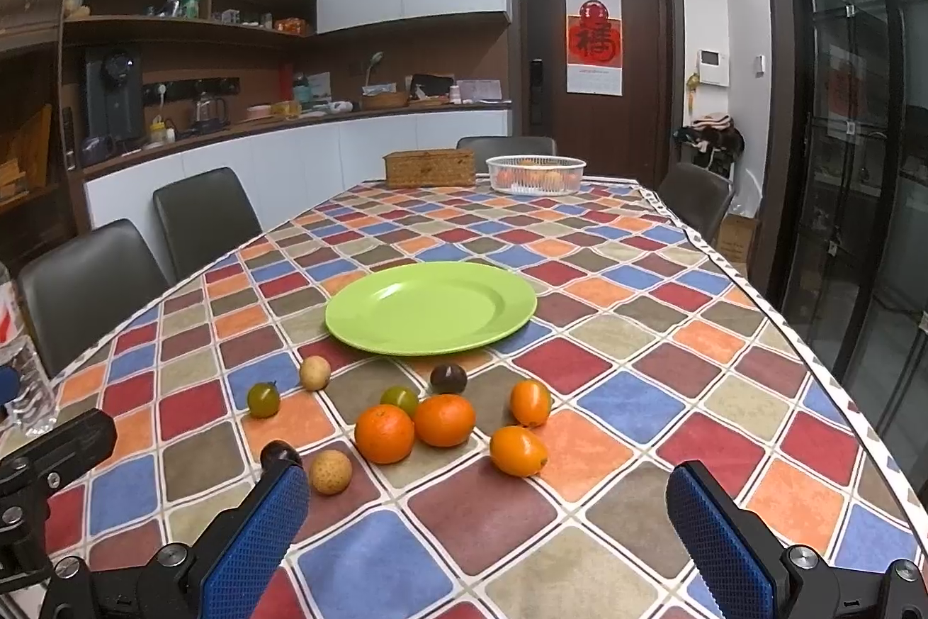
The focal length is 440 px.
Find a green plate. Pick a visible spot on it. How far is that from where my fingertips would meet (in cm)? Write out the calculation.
Where the fingertips would meet: pixel (492, 453), depth ≈ 12.9 cm
Green plate: pixel (416, 309), depth ≈ 46.7 cm
Forward = object depth - fingertip depth = 46.7 - 12.9 = 33.8 cm
Right of the fingertips ≈ -7.8 cm
Down from the fingertips ≈ -6.1 cm
Total distance = √(forward² + right² + down²) = √(33.8² + (-7.8)² + (-6.1)²) = 35.2 cm
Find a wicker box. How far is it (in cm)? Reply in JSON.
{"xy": [448, 165], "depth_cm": 114.4}
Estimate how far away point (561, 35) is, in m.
2.12
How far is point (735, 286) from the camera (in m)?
0.54
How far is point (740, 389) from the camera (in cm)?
33.7
